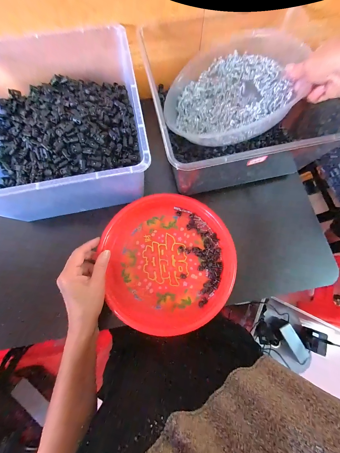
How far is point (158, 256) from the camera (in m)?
0.33
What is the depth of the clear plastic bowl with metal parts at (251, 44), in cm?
36.4
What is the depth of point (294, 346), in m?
0.64
